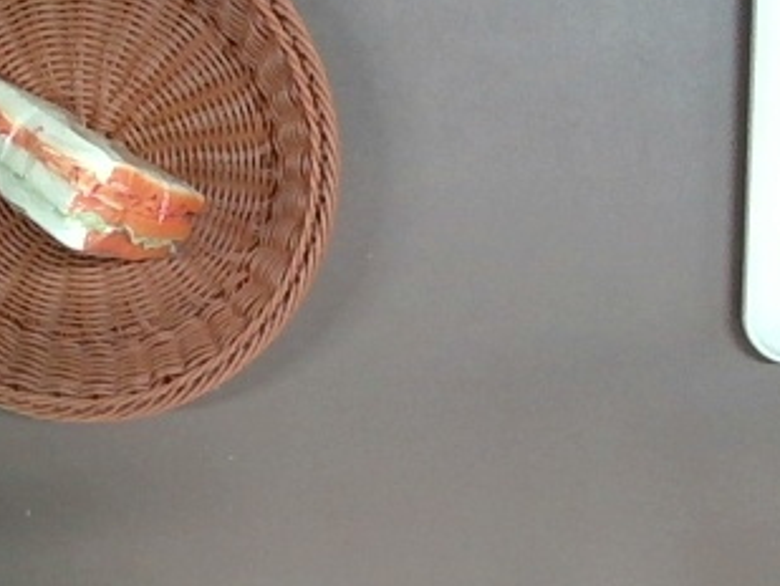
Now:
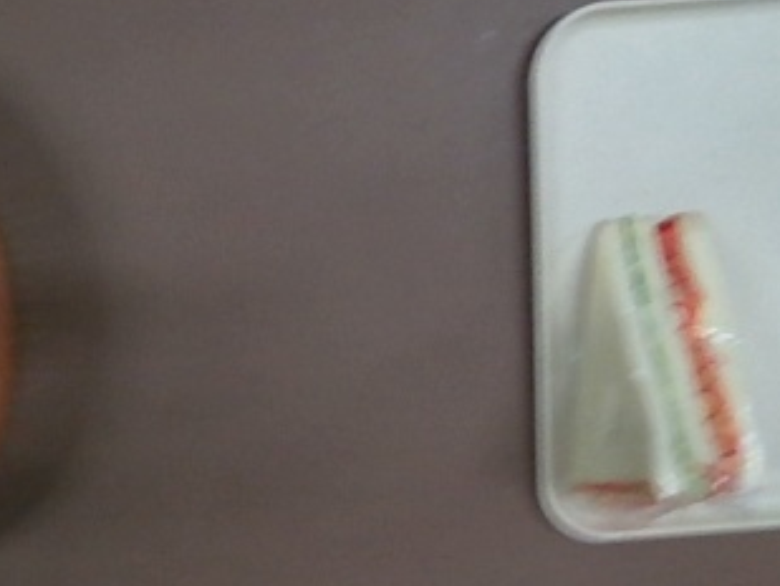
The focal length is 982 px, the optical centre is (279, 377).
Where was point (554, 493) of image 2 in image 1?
[752, 322]
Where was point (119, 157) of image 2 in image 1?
[412, 39]
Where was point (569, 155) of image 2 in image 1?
out of view
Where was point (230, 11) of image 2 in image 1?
out of view
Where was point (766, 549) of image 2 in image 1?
out of view
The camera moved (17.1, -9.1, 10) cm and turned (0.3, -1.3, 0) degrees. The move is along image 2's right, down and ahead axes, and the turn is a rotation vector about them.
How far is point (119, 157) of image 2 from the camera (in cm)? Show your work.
Match in image 1: (412, 39)
Lens distortion: small
With the camera's turn undone = (412, 39) rotated by (-0.3, 1.3, 0) degrees = (435, 44)
Shift in x = 435 - 119 = 316 px
Pixels from centre = 435 - 279 = 156 px
Depth = (focal length * move right - pixels from centre * move ahead) / shift = (982 * 17.1 - 156 * 10) / 316 = (16792.2 - 1560) / 316 = 15232.2 / 316 = 48.2 cm
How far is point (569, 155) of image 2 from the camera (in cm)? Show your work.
Match in image 1: out of view, so can't triangulate
Depth by eye ≈ 47.2 cm
